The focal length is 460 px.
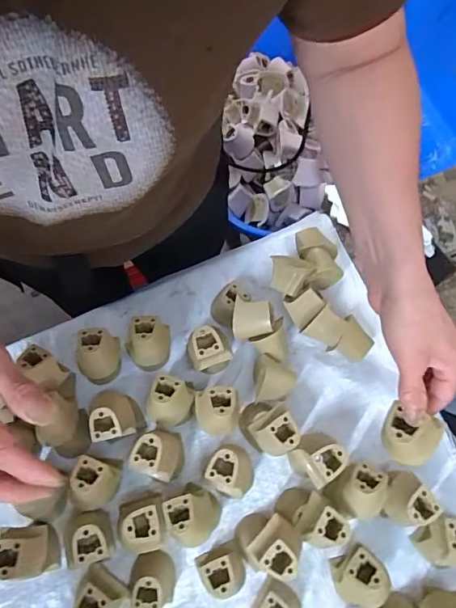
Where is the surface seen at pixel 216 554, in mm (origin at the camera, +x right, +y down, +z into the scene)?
(-12, 248, 453)

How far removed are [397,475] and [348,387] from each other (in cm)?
10.0

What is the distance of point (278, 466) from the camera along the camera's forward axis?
486mm

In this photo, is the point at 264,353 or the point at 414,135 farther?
the point at 264,353

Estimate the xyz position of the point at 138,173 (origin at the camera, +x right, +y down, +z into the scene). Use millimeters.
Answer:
(-58, -85, 299)

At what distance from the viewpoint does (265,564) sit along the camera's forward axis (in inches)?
15.61

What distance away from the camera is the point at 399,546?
467 mm

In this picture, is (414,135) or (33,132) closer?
(33,132)

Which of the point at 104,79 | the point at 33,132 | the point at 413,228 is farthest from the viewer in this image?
the point at 413,228

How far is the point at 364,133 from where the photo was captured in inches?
13.97

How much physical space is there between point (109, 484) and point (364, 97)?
40.5 cm

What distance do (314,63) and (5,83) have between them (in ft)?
0.739

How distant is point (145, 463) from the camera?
1.383ft

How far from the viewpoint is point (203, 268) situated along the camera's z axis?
1.814ft

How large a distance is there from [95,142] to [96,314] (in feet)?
0.991

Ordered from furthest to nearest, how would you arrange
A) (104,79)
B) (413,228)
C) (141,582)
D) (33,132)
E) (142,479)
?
1. (142,479)
2. (141,582)
3. (413,228)
4. (33,132)
5. (104,79)

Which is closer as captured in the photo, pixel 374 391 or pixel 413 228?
pixel 413 228

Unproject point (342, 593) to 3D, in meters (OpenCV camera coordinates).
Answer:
(0.108, 0.273, 0.433)

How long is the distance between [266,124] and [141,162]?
525 mm

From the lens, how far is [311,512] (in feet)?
1.443

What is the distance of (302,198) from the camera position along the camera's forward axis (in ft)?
2.466

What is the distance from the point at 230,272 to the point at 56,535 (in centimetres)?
33.6

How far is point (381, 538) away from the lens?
469 millimetres
